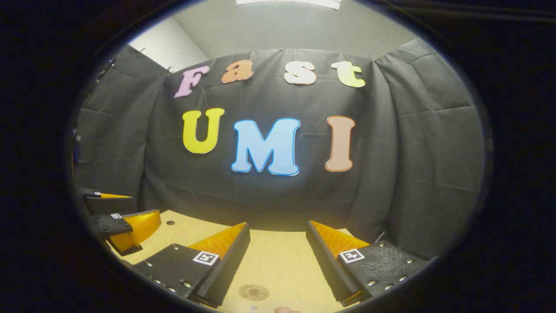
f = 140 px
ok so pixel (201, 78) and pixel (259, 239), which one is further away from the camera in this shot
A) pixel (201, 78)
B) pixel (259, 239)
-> A
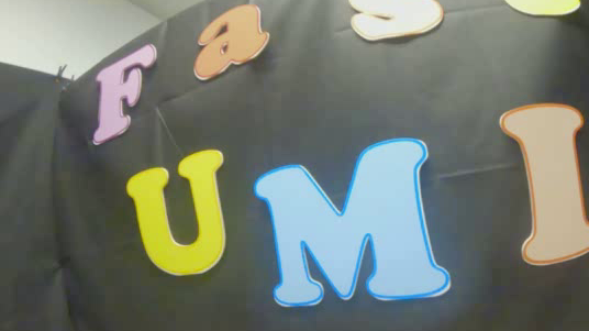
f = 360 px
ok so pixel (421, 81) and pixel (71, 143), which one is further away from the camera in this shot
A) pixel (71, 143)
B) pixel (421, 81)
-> A
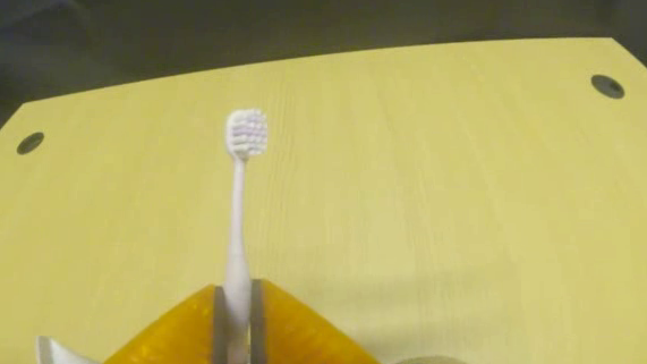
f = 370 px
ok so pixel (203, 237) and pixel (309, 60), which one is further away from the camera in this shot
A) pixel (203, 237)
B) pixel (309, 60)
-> B
